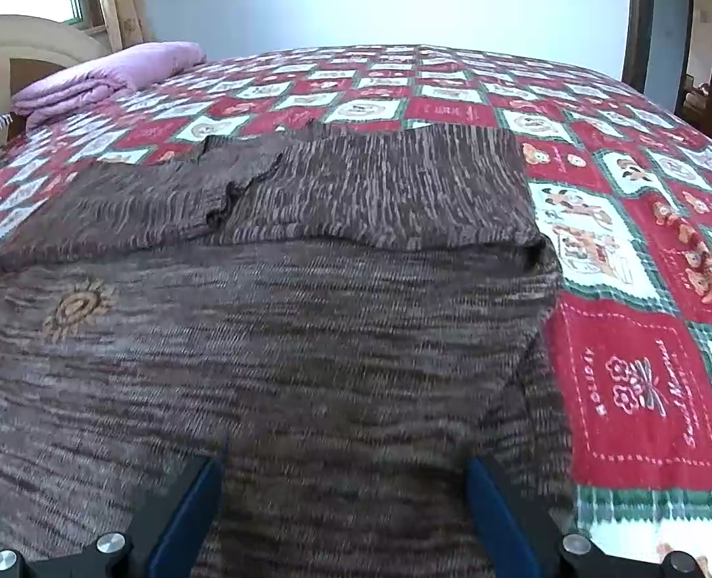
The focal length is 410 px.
<question>Judging from the image, how far is the brown knit sweater at x=309, y=362 from pixel x=367, y=367? Measure in mm. Don't guess: give 'unknown' if it isn't shown.</question>
<answer>21 mm</answer>
<question>Which of the two, pixel x=275, y=344 or pixel x=561, y=56, is further from the camera?</question>
<answer>pixel x=561, y=56</answer>
<question>Need depth of pixel x=176, y=131 from the camera. Measure in mm.</question>
<answer>458 mm</answer>
